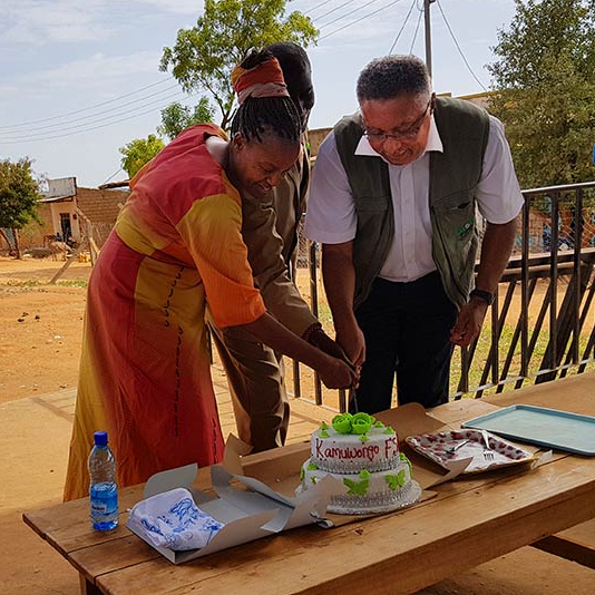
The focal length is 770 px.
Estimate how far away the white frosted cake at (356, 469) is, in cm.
189.9
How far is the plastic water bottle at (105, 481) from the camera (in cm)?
190.5
